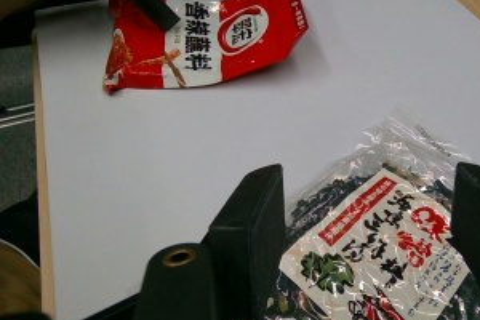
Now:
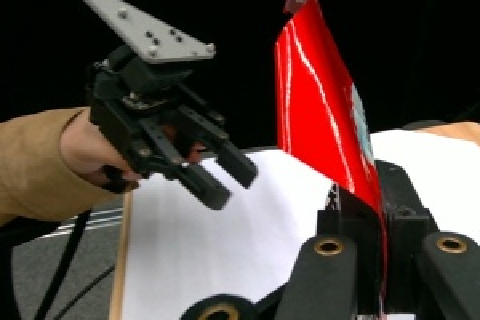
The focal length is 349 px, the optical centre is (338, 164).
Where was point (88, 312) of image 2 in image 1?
hidden
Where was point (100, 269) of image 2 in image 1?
hidden
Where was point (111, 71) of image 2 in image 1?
moved
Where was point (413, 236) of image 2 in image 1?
on the gripper
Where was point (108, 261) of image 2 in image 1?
hidden
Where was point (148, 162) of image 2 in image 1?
moved
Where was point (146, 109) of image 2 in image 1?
out of view
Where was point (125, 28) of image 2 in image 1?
out of view
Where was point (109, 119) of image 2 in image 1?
out of view
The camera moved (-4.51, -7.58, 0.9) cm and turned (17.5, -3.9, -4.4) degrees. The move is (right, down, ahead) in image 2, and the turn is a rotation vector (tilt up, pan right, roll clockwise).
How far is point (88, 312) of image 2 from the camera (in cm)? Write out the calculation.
Match in image 1: hidden, so can't triangulate
Depth by eye: about 100.7 cm
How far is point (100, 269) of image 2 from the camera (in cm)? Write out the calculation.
Match in image 1: hidden, so can't triangulate
Depth by eye: about 111.2 cm
